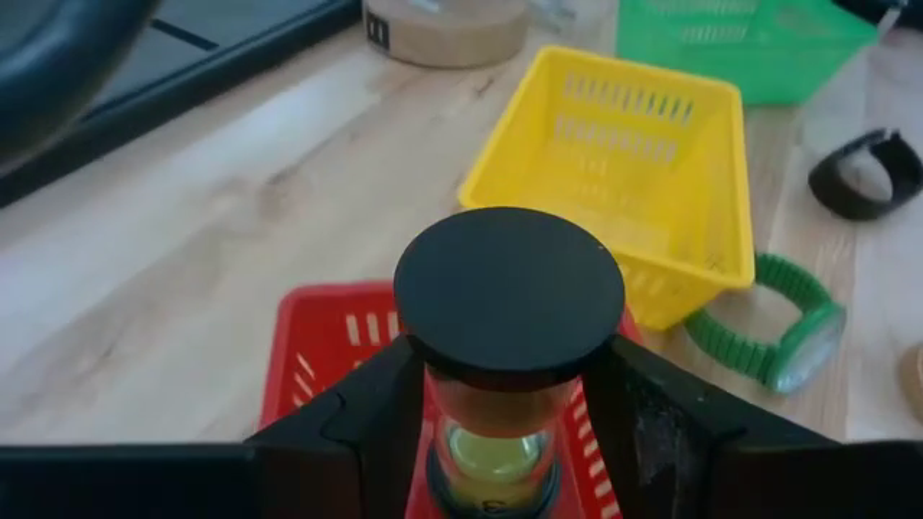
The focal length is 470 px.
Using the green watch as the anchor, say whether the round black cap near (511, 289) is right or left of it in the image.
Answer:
Left.
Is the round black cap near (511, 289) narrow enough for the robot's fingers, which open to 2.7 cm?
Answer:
No.
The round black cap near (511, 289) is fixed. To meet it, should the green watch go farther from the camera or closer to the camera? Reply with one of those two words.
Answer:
Closer.
